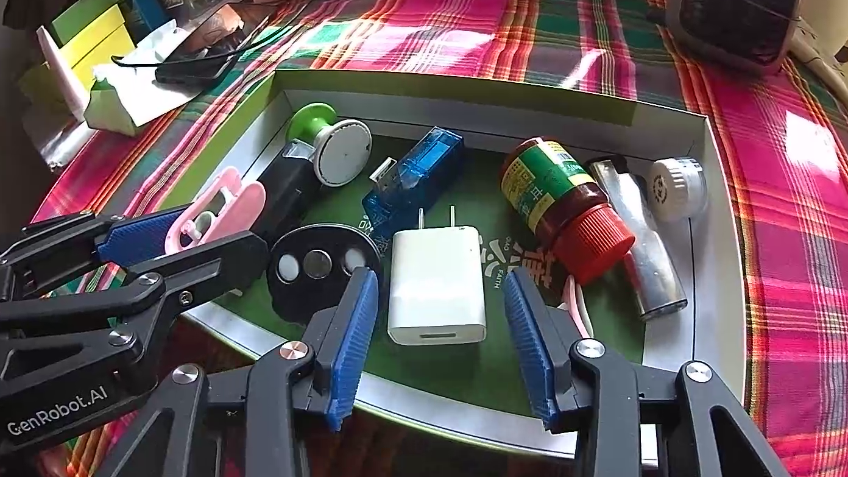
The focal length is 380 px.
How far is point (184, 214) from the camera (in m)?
0.125
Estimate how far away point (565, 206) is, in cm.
12.9
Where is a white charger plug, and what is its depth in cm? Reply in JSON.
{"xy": [437, 287], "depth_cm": 12.4}
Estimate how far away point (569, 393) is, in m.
0.068
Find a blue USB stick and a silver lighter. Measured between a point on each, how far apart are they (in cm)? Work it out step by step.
Blue USB stick: at (422, 175), depth ≈ 15.7 cm
Silver lighter: at (647, 251), depth ≈ 13.2 cm
Gap across the image ≈ 9.6 cm
Depth gap = 15.7 - 13.2 = 2.5 cm
Distance = sqrt(gap across the image^2 + depth gap^2) = sqrt(9.6^2 + 2.5^2) = 9.9 cm
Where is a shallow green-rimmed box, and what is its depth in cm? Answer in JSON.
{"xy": [722, 263], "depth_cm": 10.9}
